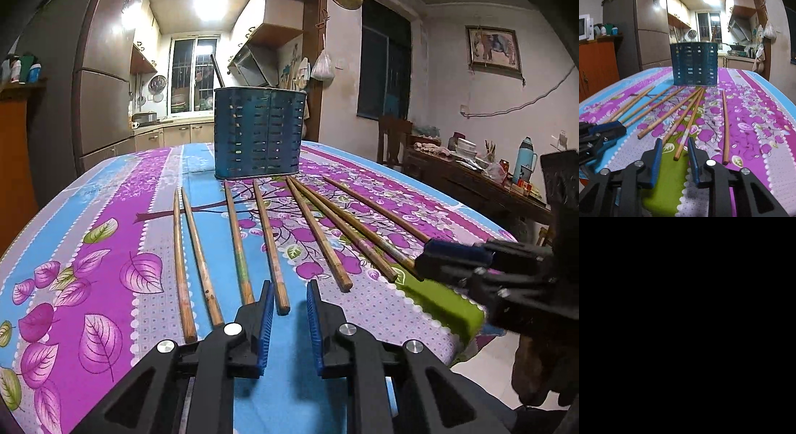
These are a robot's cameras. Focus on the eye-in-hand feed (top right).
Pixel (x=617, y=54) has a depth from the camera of 95.1 centimetres.
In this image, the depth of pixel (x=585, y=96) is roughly 62.2 centimetres.
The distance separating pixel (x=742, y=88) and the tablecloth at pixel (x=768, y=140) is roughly 23.4 centimetres.
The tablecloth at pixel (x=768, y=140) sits 14.1 centimetres from the camera.
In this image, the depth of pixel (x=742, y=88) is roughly 34.0 centimetres.
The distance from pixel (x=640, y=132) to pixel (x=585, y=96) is 85.3 centimetres.
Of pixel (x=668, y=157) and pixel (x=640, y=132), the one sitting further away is pixel (x=640, y=132).
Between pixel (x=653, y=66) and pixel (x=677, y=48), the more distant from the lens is pixel (x=653, y=66).
